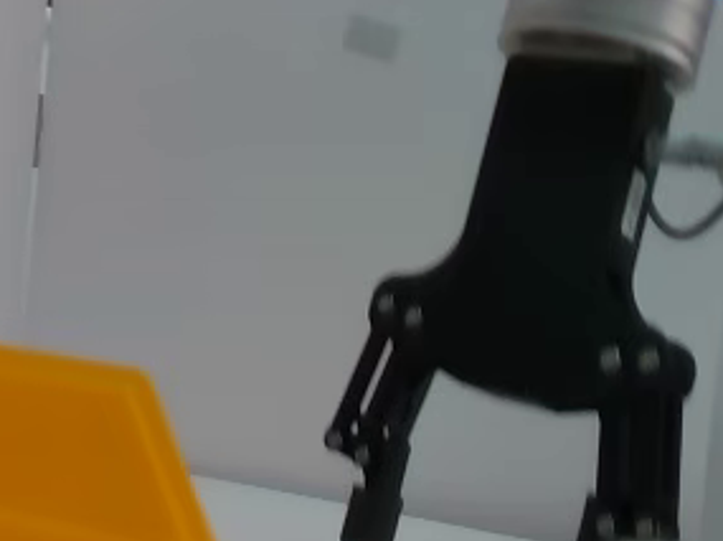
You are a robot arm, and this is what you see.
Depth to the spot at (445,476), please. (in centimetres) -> 87.6
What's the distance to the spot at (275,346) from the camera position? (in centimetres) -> 89.4
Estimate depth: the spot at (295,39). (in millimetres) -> 874
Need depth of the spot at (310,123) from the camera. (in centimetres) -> 87.6
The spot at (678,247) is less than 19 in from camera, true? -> No
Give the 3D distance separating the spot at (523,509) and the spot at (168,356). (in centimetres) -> 22.2
